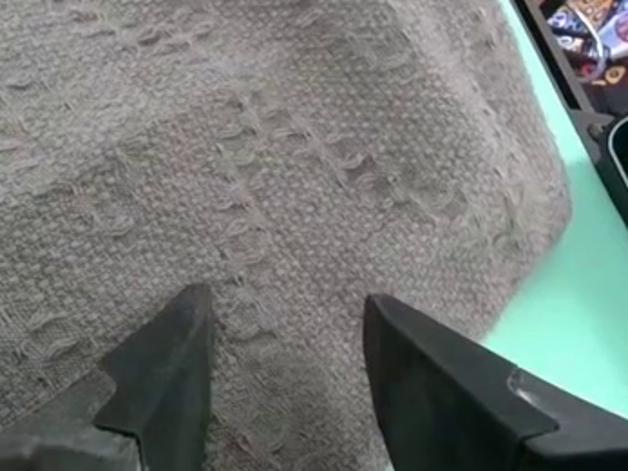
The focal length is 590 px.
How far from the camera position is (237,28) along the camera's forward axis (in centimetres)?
14.0

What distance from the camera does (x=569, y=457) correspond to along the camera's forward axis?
0.06 m

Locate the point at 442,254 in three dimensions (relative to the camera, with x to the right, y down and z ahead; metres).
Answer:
(0.029, 0.004, 0.139)

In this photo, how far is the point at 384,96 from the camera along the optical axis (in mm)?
140

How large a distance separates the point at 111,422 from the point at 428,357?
0.04 metres

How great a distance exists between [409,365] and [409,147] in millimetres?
66

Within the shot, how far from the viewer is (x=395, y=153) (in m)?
0.14

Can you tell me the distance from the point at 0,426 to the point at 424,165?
103 millimetres

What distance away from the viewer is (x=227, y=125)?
0.13m

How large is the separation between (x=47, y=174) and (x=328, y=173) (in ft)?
0.20

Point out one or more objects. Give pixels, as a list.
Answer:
- cloth (104,127)

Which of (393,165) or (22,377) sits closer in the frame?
(22,377)

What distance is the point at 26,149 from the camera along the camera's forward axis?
0.11 m

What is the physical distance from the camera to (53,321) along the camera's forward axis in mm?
100

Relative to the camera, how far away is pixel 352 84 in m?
0.14

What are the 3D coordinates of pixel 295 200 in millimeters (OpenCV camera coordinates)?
(-4, -8, 128)
